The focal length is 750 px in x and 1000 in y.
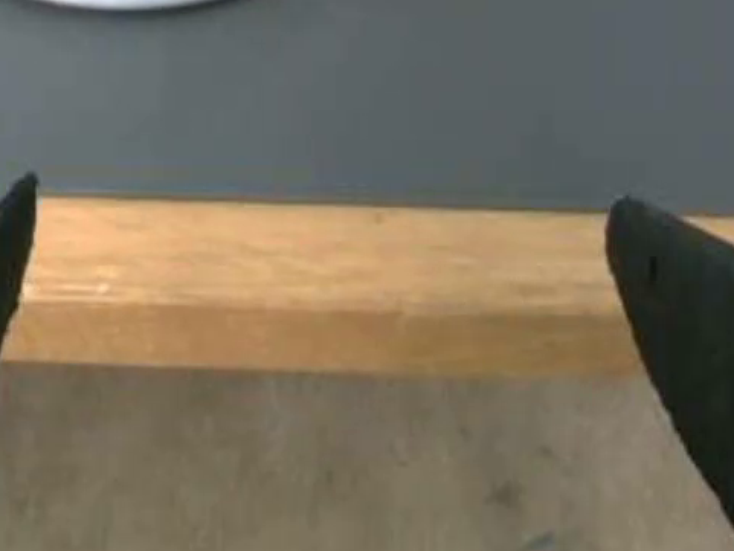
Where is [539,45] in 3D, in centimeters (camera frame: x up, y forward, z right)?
(5.7, 25.0, 5.5)

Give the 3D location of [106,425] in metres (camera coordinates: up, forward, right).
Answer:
(-0.157, 0.998, -0.365)

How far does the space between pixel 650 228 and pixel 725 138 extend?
0.445 ft

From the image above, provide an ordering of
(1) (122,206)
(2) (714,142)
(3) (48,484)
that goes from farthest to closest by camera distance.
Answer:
(3) (48,484) > (2) (714,142) > (1) (122,206)

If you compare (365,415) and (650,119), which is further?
(365,415)

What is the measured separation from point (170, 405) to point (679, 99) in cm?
88.4

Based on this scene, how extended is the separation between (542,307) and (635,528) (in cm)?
89.4

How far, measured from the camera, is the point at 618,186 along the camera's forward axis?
0.22 metres

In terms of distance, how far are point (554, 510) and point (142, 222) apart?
2.956 ft

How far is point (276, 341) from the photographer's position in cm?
19.1

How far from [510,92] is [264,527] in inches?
31.27

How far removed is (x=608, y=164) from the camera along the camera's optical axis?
0.23 m

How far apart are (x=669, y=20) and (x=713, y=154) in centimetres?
4.9

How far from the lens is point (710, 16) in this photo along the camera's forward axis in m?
0.27

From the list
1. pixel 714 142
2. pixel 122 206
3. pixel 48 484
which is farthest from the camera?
pixel 48 484

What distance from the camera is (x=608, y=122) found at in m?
0.23

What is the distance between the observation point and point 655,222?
0.12 metres

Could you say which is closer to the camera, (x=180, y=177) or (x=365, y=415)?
(x=180, y=177)

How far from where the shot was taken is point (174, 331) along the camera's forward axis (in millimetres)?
187

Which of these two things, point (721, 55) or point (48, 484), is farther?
point (48, 484)

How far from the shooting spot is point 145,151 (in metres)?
0.20

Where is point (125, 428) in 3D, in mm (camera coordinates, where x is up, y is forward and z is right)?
(-159, 1000, -337)

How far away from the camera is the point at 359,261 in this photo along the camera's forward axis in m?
0.20
